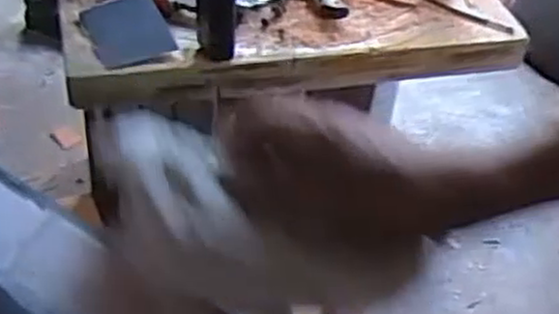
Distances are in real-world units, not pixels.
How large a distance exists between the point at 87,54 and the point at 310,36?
0.901 ft

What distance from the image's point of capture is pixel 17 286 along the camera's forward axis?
0.349 metres

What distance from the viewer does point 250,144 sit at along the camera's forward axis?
36.0 cm

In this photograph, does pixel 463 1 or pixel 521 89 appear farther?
pixel 521 89

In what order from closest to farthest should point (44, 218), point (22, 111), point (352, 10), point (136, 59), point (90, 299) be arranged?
point (90, 299), point (44, 218), point (136, 59), point (352, 10), point (22, 111)

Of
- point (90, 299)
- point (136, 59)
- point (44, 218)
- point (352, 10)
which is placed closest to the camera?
point (90, 299)

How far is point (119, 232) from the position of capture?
1.247 ft

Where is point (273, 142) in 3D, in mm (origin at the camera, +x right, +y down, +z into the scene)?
(-3, -7, 362)

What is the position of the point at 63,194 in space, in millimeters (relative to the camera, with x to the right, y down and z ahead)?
(-392, 69, 1383)

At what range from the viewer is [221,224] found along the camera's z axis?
1.105ft

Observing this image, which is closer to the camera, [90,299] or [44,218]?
[90,299]

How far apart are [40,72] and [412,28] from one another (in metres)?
1.026

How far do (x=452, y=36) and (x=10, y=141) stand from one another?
96.6cm

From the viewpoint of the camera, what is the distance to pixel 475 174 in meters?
0.324

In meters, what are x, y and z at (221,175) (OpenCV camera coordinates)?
(-0.027, 0.009, 0.356)

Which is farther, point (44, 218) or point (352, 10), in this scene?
point (352, 10)

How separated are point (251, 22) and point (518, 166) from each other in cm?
68.1

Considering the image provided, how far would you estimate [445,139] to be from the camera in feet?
5.531

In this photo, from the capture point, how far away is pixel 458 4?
106.7 cm

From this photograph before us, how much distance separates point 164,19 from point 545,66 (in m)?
1.074

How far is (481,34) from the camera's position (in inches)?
40.40

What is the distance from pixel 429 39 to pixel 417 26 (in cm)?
3.0

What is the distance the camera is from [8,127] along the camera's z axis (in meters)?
1.584
